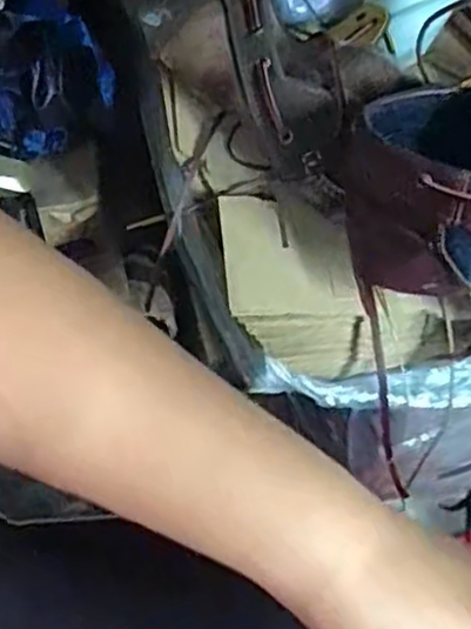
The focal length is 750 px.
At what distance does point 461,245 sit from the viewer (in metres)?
0.375

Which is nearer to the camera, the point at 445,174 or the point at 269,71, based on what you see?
the point at 445,174

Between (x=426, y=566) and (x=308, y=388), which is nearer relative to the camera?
(x=426, y=566)

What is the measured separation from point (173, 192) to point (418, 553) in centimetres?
27.4

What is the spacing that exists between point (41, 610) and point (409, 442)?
0.248 metres

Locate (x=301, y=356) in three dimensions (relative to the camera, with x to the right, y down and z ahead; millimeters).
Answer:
(38, 24, 453)

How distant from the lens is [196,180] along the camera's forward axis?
0.477m

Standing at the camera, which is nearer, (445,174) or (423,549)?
(423,549)

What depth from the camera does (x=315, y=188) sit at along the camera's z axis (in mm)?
459

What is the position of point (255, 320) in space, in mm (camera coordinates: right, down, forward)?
(11, 3, 441)

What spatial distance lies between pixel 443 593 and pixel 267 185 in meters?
0.267

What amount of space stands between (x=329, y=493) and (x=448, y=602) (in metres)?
0.054

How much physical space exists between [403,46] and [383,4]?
3.5 centimetres

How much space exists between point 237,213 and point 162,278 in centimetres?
7.6

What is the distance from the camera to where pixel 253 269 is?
447mm

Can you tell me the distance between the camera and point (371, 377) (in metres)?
0.477

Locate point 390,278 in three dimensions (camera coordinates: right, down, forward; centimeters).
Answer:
(8.1, -2.0, 40.8)

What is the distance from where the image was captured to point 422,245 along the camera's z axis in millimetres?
389

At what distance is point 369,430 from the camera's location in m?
0.515

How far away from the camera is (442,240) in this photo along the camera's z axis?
379 mm

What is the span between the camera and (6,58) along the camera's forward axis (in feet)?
1.665

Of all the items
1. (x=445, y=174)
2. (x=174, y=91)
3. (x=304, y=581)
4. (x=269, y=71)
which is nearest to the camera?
(x=304, y=581)

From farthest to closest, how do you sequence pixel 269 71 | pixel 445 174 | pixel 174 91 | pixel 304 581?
pixel 174 91, pixel 269 71, pixel 445 174, pixel 304 581
